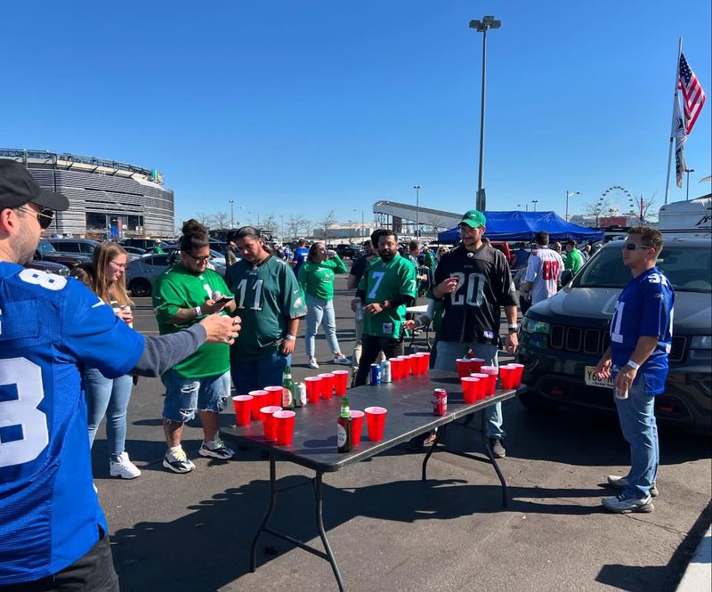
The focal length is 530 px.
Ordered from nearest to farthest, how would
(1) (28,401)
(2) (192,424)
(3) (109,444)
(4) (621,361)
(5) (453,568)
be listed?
(1) (28,401) < (5) (453,568) < (4) (621,361) < (3) (109,444) < (2) (192,424)

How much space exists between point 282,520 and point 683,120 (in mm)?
19956

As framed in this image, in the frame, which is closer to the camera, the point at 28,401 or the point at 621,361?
the point at 28,401

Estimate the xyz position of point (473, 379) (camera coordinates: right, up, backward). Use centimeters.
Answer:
(77, -55, -346)

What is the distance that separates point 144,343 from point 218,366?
2.69 meters

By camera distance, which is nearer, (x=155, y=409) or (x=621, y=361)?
(x=621, y=361)

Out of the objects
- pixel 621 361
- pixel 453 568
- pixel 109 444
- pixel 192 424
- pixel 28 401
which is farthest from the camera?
pixel 192 424

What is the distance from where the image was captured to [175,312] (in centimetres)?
409

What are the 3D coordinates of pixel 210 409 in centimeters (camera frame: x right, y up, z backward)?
(-125, -97, -453)

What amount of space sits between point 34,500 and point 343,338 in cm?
963

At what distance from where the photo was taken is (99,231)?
79125 millimetres

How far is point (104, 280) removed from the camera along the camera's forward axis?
4.06m

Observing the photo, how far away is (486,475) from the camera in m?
4.40

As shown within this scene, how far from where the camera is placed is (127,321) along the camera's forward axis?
12.3 feet

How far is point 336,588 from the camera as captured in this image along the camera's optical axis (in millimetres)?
2918

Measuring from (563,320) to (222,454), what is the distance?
3.39 metres

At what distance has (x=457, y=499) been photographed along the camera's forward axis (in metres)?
3.96

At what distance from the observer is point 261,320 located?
4.48 m

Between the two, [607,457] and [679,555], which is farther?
[607,457]

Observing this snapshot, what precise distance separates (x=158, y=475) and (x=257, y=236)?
7.11ft

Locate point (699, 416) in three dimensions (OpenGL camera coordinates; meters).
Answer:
(2.76, -0.96, -4.21)

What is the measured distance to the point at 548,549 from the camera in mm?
3295

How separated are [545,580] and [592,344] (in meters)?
2.39
